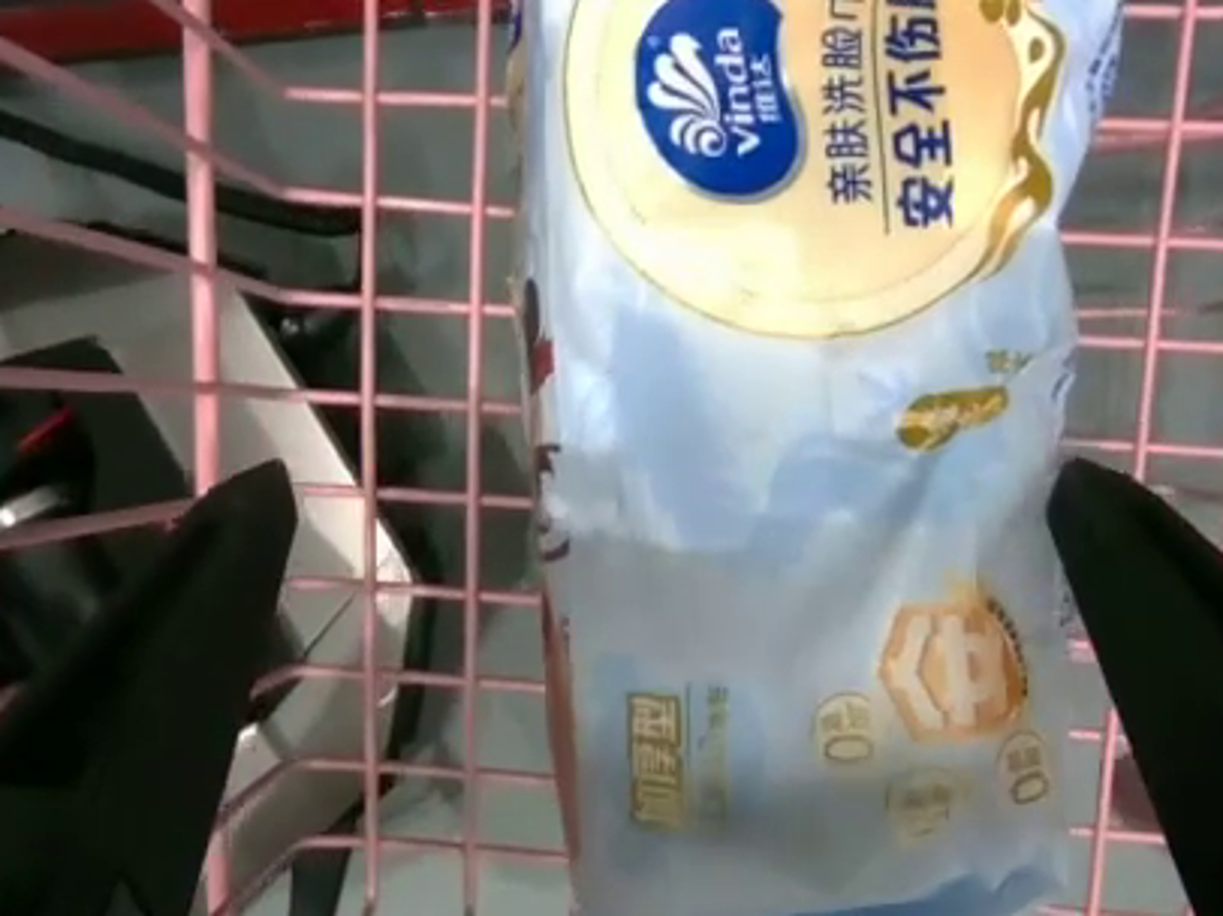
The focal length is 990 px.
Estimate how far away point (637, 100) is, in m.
0.131
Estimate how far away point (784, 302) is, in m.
0.132
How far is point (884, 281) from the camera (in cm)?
13.2
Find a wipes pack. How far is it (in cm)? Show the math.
Pixel: (802, 531)
Opposite edges: (537, 500), (1046, 500)
Apparent size = 1046 − 537 = 509 px
Actual size ≈ 7.1 cm
Distance from the camera = focal length × actual size / apparent size = 990 × 7.1 / 509 = 13.8 cm
